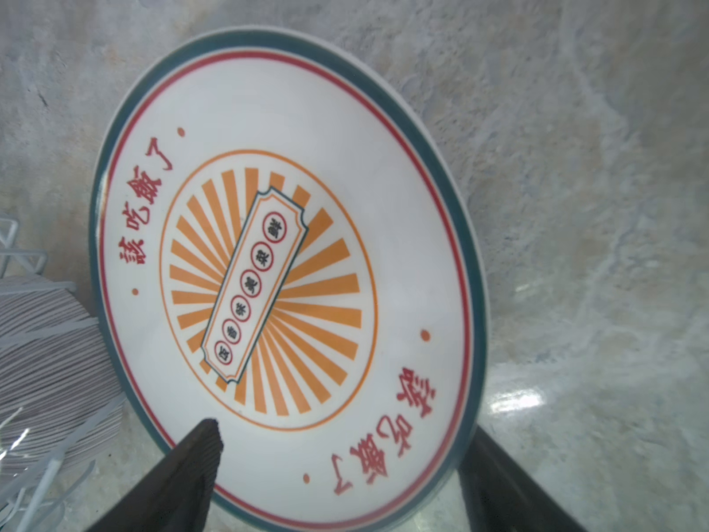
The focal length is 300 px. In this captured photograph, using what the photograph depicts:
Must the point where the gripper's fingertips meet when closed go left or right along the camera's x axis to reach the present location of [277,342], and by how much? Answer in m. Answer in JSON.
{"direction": "left", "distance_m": 0.026}

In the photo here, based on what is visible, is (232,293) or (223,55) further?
(232,293)

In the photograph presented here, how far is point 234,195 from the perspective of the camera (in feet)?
0.385

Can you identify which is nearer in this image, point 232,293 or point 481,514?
point 481,514

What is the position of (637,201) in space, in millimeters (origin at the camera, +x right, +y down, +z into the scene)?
(93, -20, 105)

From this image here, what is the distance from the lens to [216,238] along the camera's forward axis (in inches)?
4.92

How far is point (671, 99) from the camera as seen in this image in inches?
3.84

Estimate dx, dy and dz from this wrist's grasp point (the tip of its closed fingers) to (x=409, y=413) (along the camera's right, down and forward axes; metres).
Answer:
(0.025, -0.004, 0.007)

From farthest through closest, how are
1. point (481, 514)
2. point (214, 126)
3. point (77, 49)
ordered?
point (77, 49) → point (214, 126) → point (481, 514)

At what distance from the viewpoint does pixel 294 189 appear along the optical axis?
107mm

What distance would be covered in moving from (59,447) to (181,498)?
12.1cm

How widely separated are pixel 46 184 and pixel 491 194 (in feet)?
0.838

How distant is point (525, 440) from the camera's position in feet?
0.423

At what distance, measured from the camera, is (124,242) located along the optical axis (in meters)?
0.139

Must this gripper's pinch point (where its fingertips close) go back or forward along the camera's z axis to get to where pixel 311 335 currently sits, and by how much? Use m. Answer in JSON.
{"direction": "forward", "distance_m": 0.022}

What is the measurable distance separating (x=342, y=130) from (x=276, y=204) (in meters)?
0.037

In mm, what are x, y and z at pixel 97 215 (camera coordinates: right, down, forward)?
(-127, -23, 139)

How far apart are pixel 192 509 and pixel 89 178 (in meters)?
0.182

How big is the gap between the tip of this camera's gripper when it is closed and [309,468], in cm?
3.9

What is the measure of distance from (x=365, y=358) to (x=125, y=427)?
205 millimetres

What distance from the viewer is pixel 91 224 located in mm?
141

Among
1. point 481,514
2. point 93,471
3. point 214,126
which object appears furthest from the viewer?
point 93,471

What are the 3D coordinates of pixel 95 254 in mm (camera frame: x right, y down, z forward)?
(-132, -5, 144)

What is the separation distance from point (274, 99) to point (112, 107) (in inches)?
4.78

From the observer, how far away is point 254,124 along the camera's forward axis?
10.4cm

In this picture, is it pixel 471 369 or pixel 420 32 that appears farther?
pixel 420 32

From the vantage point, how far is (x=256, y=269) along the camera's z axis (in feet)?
0.398
